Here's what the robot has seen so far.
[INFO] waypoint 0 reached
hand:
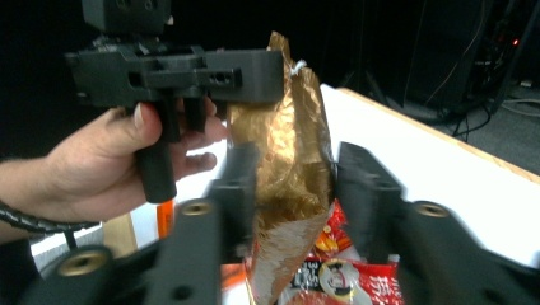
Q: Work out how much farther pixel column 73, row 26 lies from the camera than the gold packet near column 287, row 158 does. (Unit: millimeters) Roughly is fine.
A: Around 765 millimeters.
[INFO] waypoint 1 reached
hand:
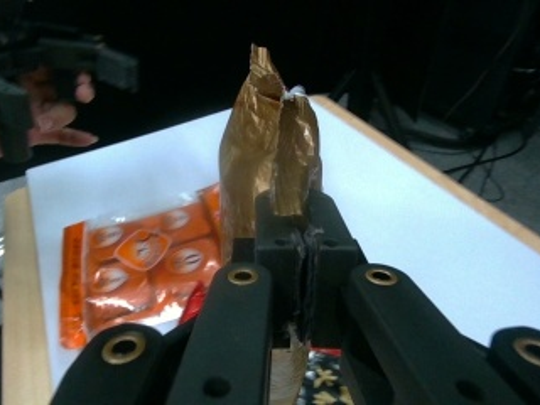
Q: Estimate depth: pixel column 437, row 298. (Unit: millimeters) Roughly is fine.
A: Around 374 millimeters.
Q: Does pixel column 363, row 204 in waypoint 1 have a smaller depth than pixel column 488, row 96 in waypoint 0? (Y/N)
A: Y.
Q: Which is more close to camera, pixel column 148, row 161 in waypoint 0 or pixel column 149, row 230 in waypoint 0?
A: Pixel column 148, row 161 in waypoint 0.
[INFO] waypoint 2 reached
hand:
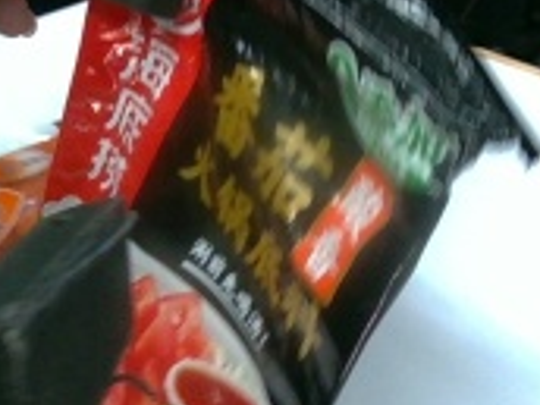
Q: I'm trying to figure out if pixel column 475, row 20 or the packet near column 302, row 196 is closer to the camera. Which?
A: The packet near column 302, row 196.
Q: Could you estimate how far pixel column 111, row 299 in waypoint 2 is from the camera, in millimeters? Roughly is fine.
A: Around 92 millimeters.
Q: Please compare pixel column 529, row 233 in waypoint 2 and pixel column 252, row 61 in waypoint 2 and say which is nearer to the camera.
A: Pixel column 252, row 61 in waypoint 2.
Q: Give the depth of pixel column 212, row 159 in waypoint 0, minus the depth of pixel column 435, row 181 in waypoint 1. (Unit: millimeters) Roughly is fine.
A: -270 millimeters.
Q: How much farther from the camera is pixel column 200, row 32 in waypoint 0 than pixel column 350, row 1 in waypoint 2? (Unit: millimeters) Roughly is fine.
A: 944 millimeters.
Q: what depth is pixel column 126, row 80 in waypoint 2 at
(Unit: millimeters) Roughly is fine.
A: Around 215 millimeters.
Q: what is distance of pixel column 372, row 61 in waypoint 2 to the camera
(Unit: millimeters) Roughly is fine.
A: Around 148 millimeters.
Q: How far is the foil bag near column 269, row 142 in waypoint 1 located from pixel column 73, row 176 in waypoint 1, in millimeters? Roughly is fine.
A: Around 512 millimeters.
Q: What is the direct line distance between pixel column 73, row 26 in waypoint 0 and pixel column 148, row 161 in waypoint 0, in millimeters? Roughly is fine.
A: Around 972 millimeters.
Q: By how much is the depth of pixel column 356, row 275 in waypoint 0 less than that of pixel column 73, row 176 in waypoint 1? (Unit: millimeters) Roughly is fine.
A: 259 millimeters.
